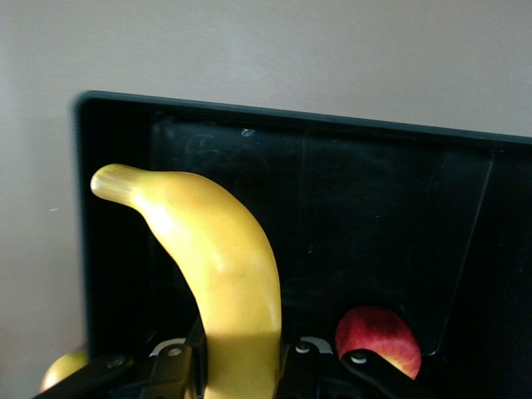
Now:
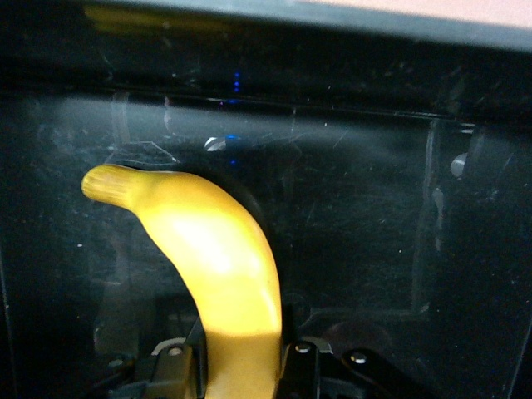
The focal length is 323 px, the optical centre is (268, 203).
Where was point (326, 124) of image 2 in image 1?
[334, 140]
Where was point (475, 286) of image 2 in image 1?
[425, 240]
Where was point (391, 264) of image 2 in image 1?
[373, 223]
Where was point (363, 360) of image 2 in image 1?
on the gripper
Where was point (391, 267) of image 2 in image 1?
[373, 225]
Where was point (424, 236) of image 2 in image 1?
[393, 207]
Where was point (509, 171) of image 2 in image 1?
[446, 170]
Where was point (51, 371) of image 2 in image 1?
[173, 276]
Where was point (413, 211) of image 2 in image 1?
[387, 191]
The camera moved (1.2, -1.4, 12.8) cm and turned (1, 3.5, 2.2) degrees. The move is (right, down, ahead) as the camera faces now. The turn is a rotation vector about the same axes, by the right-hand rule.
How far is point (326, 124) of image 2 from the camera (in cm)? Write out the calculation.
In image 1: (334, 140)
Lens distortion: small
Without the rotation = (334, 140) rotated by (-1, -3.5, -2.2) degrees = (311, 144)
Disparity in y = 144 - 124 = 20 px
Pixels from centre = 144 - 203 = -59 px
Depth = (focal length * move down - pixels from centre * move ahead) / disparity = (323 * (-1.4) - (-59) * 12.8) / 20 = (-452.2 - (-755.2)) / 20 = 303 / 20 = 15.2 cm
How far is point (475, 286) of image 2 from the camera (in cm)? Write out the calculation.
In image 1: (425, 240)
Lens distortion: small
Without the rotation = (425, 240) rotated by (-1, -3.5, -2.2) degrees = (403, 239)
Disparity in x = 403 - 475 = -72 px
Pixels from centre = 403 - 268 = 135 px
Depth = (focal length * move right - pixels from centre * move ahead) / disparity = (323 * 1.2 - 135 * 12.8) / (-72) = (387.6 - 1728) / (-72) = -1340.4 / (-72) = 18.6 cm
